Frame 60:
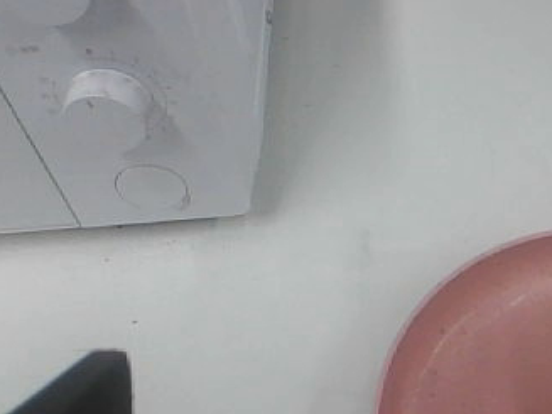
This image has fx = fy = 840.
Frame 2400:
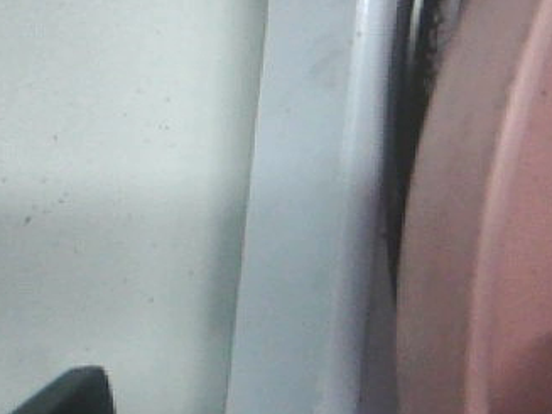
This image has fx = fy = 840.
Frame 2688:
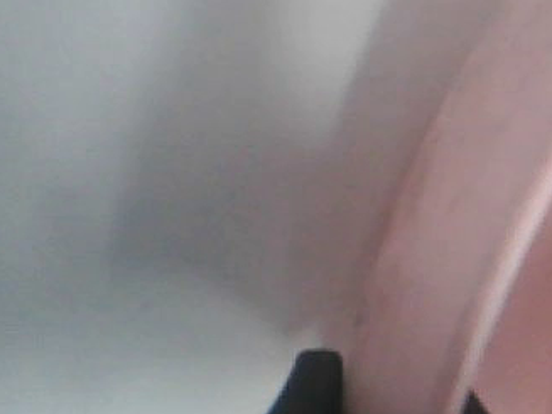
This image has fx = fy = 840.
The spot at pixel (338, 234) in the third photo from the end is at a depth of 45 cm.
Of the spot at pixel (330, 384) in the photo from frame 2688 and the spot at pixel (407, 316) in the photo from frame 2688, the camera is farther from the spot at pixel (330, 384) in the photo from frame 2688.
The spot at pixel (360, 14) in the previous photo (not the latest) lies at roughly 12 cm from the camera.
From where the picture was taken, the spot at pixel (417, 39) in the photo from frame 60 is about 53 cm away.
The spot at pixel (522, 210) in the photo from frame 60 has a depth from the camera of 43 cm.
